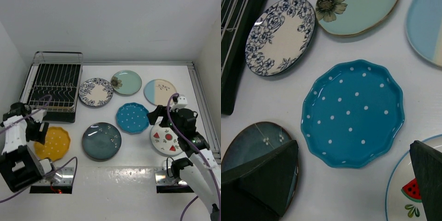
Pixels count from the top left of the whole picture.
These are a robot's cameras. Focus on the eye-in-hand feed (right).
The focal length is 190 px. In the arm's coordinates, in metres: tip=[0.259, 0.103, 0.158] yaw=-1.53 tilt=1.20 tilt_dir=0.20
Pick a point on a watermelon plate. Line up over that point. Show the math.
Watermelon plate: at (411, 190)
Going straight down, the gripper lands at: (395, 160)
Error right in the image ≈ 0.022 m
Error up in the image ≈ -0.044 m
Image right, in the arm's axes = (cos(yaw), sin(yaw)) = (cos(-1.53), sin(-1.53)) = (0.041, -0.999)
Image up, in the arm's axes = (-sin(yaw), cos(yaw)) = (0.999, 0.041)
Move = error right × image right + error up × image up = 0.022 × (0.041, -0.999) + (-0.044) × (0.999, 0.041) = (-0.043, -0.024) m
Goal = tip + move = (0.259, 0.103) + (-0.043, -0.024) = (0.216, 0.079) m
Length of the move = √((-0.043)² + (-0.024)²) = 0.049 m
Lined up to begin with (within 0.02 m)? 0.049 ≥ 0.02, so no
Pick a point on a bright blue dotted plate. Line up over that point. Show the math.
Bright blue dotted plate: at (352, 112)
Going straight down, the gripper lands at: (395, 160)
Error right in the image ≈ -0.069 m
Error up in the image ≈ 0.088 m
Image right, in the arm's axes = (cos(yaw), sin(yaw)) = (cos(-1.53), sin(-1.53)) = (0.041, -0.999)
Image up, in the arm's axes = (-sin(yaw), cos(yaw)) = (0.999, 0.041)
Move = error right × image right + error up × image up = -0.069 × (0.041, -0.999) + 0.088 × (0.999, 0.041) = (0.085, 0.073) m
Goal = tip + move = (0.259, 0.103) + (0.085, 0.073) = (0.344, 0.176) m
Length of the move = √(0.085² + 0.073²) = 0.112 m
Lined up to begin with (within 0.02 m)? 0.112 ≥ 0.02, so no
